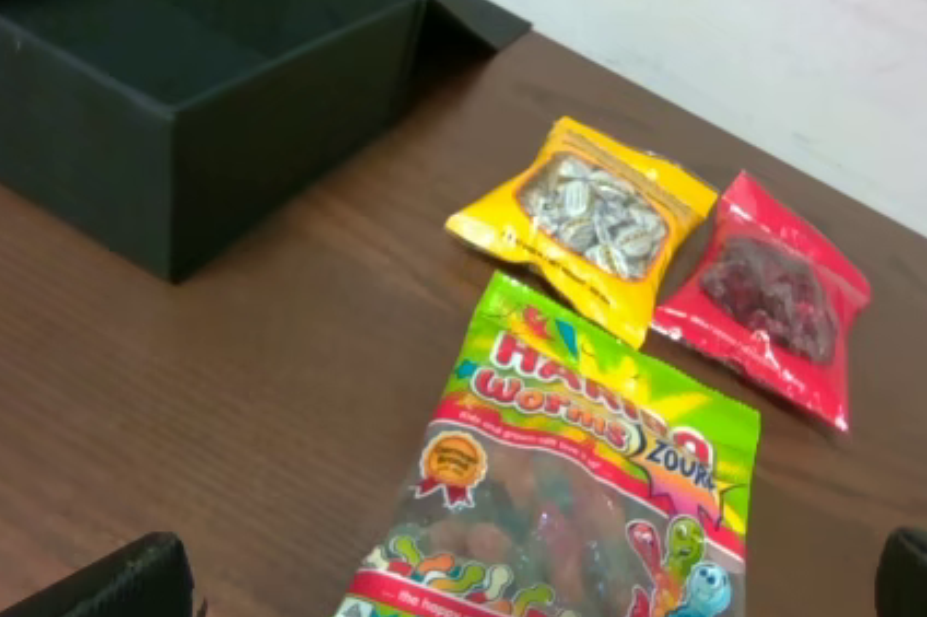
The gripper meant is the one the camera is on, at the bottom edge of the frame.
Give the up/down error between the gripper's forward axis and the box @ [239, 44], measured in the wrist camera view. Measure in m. Up: 0.050 m.
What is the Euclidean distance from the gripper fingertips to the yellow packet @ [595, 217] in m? 0.300 m.
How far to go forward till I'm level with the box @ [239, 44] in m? 0.370 m.
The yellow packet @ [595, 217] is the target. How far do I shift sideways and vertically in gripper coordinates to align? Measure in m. Right: 0.037 m, then down: 0.033 m.
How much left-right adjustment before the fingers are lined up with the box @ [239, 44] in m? Left: 0.168 m.
